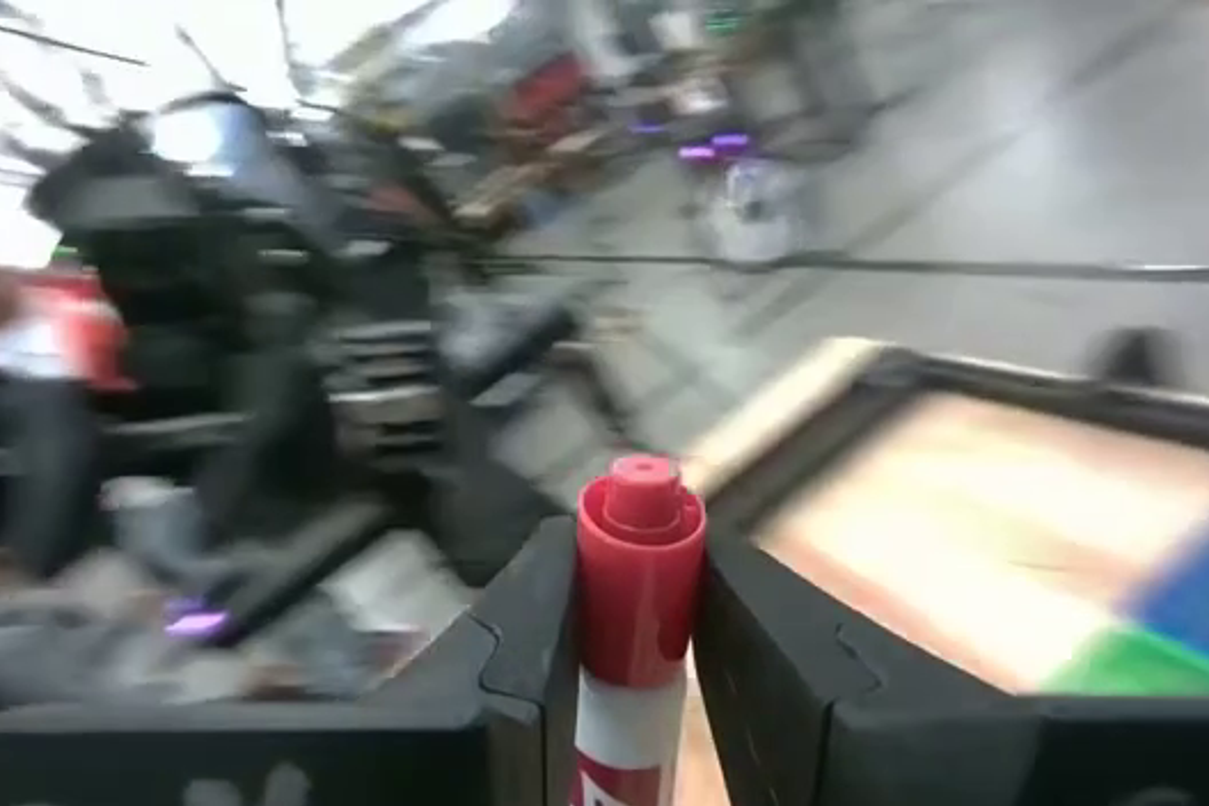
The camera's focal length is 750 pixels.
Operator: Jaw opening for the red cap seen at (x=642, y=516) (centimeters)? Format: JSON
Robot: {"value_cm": 1.5}
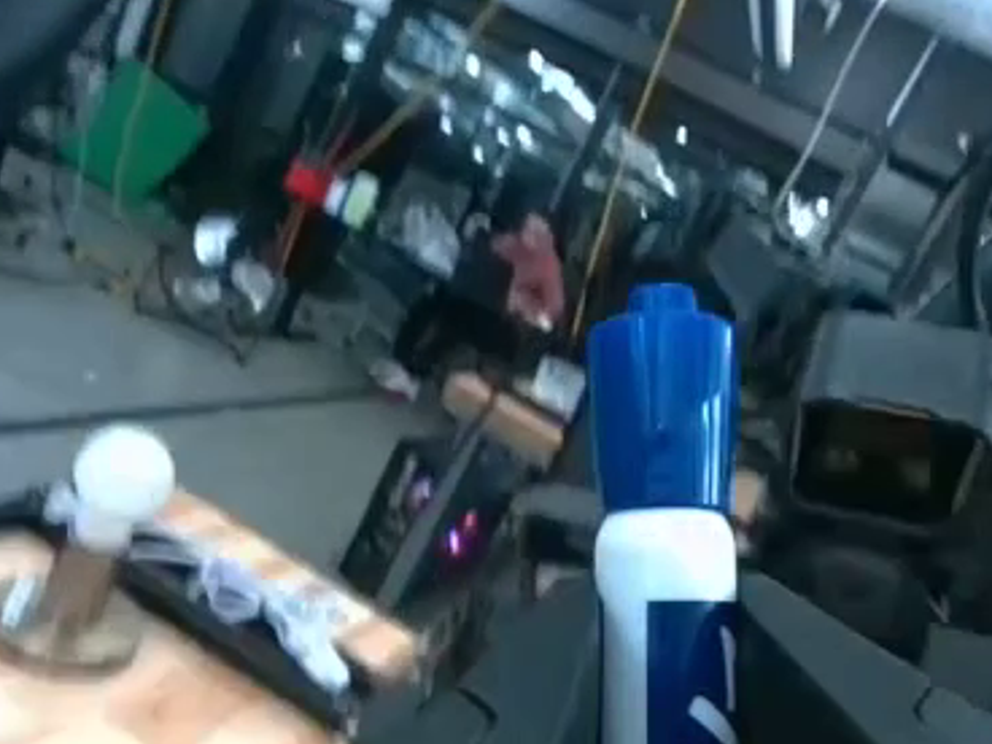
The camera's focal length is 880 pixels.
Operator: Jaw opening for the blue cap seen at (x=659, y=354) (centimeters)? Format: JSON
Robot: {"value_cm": 1.7}
